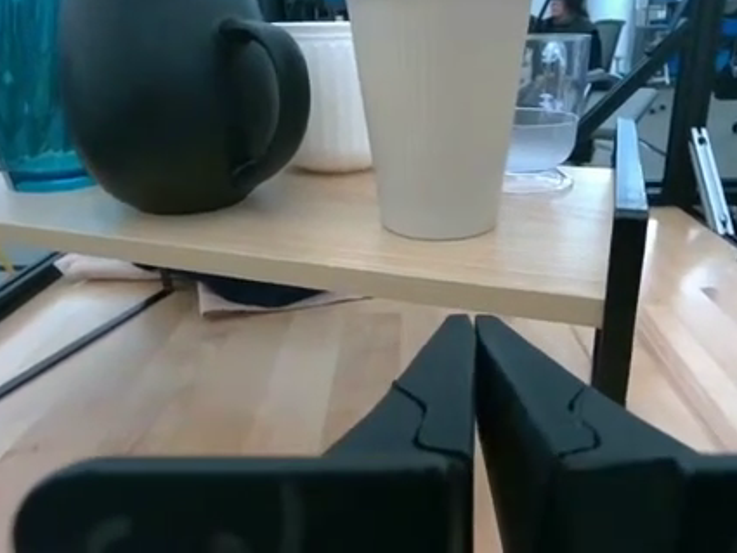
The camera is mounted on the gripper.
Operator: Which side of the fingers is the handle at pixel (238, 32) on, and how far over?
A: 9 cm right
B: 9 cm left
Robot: B
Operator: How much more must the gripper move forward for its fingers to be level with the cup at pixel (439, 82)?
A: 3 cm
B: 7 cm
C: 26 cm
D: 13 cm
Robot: D
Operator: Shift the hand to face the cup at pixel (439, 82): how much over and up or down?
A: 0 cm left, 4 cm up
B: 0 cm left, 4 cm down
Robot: A
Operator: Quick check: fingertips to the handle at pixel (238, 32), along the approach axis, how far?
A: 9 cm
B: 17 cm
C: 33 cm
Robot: B
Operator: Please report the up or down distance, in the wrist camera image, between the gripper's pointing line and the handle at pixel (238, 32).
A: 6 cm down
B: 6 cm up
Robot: B
